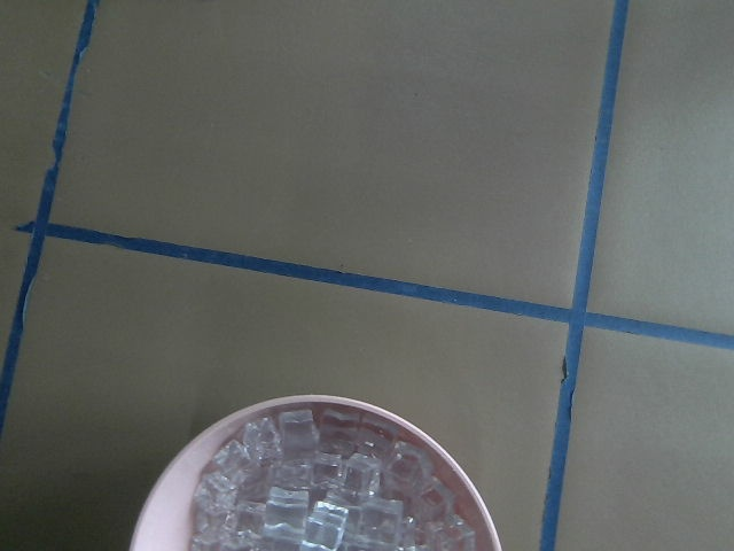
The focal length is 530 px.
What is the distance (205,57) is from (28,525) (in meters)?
0.374

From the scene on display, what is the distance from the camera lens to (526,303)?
38.4cm

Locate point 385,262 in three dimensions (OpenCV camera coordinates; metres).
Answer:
(0.013, -0.008, 0.392)

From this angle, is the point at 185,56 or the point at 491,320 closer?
the point at 491,320

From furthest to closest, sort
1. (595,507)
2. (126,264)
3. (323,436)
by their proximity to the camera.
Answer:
(126,264) → (595,507) → (323,436)

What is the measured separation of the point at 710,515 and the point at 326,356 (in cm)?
29.2

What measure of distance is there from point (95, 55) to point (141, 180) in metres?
0.108

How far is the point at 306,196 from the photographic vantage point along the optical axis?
39.8 cm

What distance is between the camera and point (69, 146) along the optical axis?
409mm

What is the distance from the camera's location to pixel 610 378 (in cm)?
37.9

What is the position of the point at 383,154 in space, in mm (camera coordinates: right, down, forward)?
(11, -90, 398)

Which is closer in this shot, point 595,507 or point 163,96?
point 595,507

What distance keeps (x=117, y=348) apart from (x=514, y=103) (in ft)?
1.141

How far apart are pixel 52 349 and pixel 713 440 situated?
48.5 centimetres

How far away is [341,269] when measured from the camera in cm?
39.3

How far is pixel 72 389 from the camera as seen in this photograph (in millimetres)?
394

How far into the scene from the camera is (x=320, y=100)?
40.3 centimetres

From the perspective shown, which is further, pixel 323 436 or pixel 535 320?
pixel 535 320

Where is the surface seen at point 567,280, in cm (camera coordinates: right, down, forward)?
(14.4, 0.5, 38.5)

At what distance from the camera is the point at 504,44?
40.1cm

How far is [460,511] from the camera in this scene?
322 mm

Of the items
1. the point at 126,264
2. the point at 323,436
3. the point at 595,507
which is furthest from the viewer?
the point at 126,264

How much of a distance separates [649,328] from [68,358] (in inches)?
16.82
